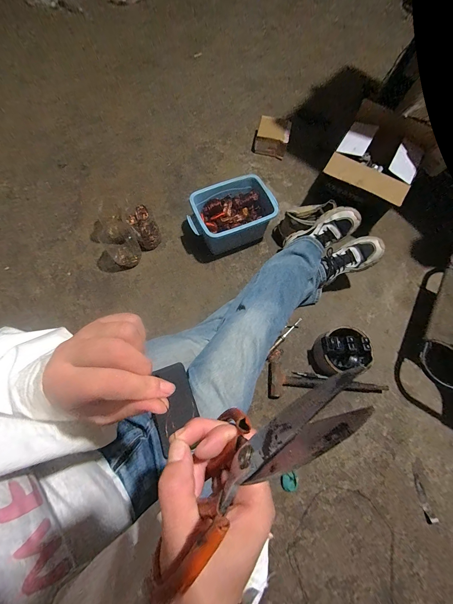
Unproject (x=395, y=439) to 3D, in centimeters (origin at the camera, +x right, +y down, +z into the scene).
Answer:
(48.3, 39.3, 72.8)

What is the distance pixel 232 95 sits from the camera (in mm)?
1176

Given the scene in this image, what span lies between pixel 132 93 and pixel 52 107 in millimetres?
383

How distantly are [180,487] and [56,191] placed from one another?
1.281 meters

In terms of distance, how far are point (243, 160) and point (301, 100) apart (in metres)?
0.429

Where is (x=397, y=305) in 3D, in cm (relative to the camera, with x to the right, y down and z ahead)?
(56.6, 1.3, 84.6)

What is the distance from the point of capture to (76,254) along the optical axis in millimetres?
978

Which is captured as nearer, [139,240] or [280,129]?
[139,240]

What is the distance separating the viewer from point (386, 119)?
2.579 ft

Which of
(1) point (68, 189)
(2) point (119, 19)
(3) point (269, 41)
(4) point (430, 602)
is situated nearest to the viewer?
(4) point (430, 602)

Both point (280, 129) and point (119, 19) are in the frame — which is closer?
point (280, 129)

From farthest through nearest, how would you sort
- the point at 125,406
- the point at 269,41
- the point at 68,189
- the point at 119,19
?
the point at 119,19, the point at 269,41, the point at 68,189, the point at 125,406

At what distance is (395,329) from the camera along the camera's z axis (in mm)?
823

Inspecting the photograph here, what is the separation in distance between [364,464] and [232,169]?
3.692ft

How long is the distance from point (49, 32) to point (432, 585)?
8.797 feet

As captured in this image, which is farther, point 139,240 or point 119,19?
point 119,19

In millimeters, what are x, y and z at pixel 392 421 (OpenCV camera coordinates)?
(485, 349, 742)

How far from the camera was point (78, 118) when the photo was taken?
1205mm

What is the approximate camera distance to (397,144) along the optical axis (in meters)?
0.813

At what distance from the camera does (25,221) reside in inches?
41.22

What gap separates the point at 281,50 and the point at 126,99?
30.96 inches

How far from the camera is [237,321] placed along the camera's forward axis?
0.569m

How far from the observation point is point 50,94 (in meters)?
1.232
